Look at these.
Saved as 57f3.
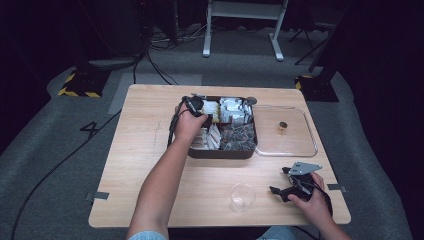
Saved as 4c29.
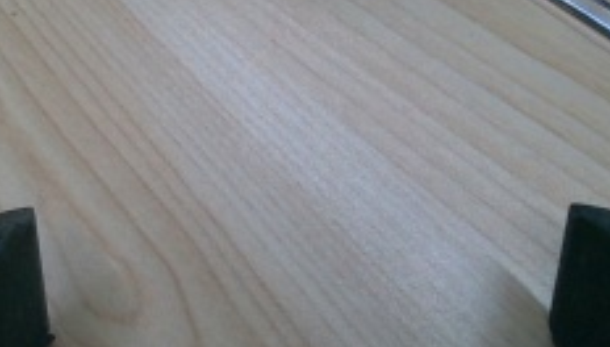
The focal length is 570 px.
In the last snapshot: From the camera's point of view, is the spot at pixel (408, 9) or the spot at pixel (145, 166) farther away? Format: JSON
{"value": "spot at pixel (408, 9)"}
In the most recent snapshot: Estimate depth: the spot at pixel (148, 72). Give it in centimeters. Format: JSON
{"value_cm": 12.2}
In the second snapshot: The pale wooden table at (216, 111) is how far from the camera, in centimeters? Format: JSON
{"value_cm": 11.8}
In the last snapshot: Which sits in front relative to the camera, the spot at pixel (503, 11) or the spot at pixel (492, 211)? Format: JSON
{"value": "spot at pixel (492, 211)"}
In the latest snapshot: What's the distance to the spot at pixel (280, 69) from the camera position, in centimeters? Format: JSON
{"value_cm": 12.5}
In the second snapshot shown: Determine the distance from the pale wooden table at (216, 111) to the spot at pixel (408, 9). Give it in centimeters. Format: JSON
{"value_cm": 5.2}
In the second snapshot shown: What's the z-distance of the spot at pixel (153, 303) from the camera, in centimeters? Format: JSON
{"value_cm": 9.7}
